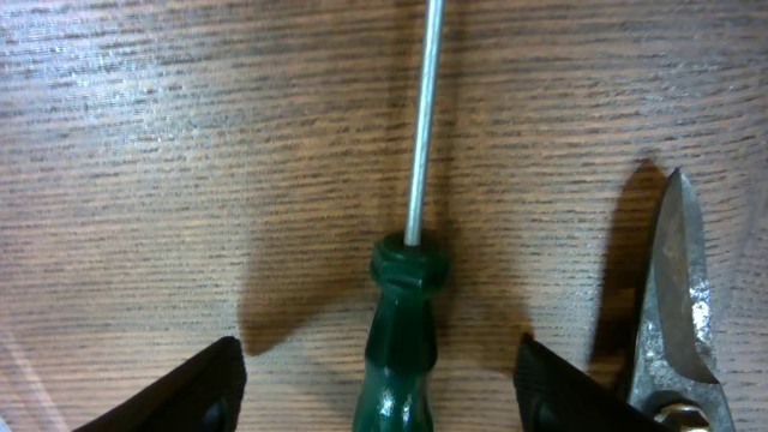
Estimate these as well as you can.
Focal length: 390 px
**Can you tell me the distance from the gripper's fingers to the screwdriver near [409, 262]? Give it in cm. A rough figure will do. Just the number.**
3

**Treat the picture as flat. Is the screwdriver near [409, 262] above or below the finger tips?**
above

